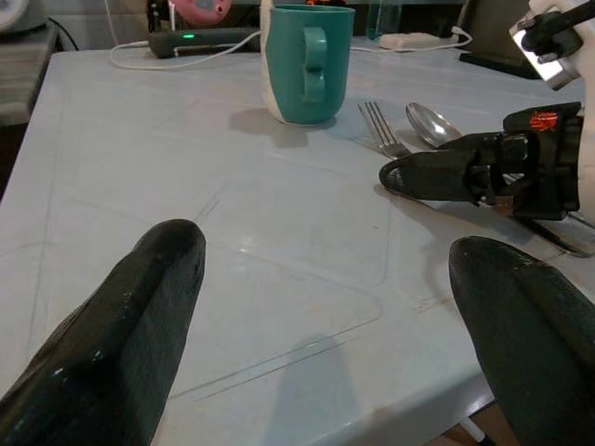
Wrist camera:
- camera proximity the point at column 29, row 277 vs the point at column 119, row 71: point at column 29, row 277
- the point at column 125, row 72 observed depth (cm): 51.9
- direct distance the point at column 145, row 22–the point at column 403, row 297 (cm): 108.2
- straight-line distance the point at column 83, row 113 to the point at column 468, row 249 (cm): 39.3
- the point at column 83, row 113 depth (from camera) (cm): 36.9
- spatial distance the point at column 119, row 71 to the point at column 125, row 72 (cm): 1.3
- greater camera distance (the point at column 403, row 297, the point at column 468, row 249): point at column 403, row 297
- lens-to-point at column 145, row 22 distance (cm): 98.0
